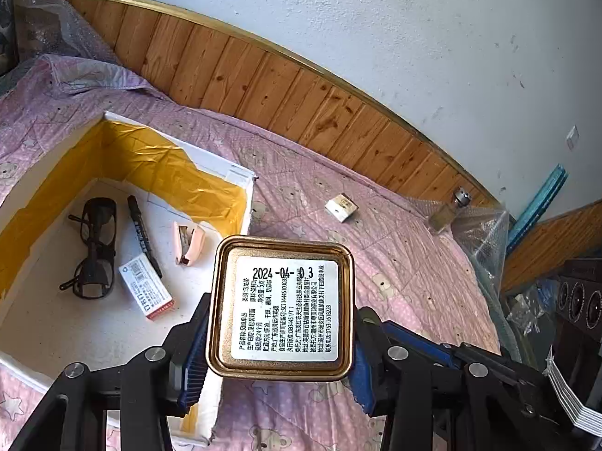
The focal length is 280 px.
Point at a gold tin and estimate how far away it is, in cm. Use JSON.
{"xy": [283, 305], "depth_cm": 8.7}
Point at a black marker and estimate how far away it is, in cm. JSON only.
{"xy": [144, 236], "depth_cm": 34.0}
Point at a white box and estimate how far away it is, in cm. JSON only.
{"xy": [100, 351], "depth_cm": 23.1}
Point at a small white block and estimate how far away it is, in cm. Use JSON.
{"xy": [342, 208], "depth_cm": 60.8}
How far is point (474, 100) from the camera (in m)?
0.630
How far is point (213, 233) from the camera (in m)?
0.414
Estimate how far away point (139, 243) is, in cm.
34.2
